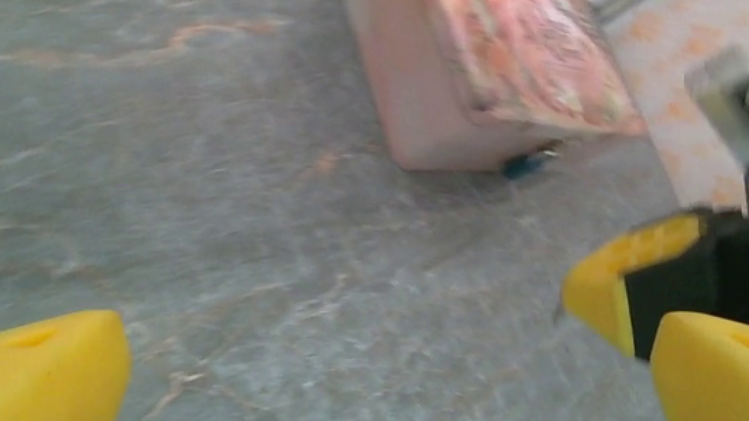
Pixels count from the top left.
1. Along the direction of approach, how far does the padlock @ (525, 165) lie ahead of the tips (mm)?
Around 325 mm to go.
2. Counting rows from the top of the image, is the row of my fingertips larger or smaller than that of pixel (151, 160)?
The row number is larger for the fingertips.
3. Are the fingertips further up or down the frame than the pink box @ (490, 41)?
The fingertips are further down in the frame.
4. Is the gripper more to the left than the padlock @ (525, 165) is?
Yes.
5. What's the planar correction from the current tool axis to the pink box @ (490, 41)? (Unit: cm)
Go 6.8 cm right and 4.4 cm down.
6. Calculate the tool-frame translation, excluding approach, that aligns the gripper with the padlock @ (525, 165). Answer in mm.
You'd move 108 mm right and 152 mm down.
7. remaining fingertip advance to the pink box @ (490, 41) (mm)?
Approx. 307 mm.
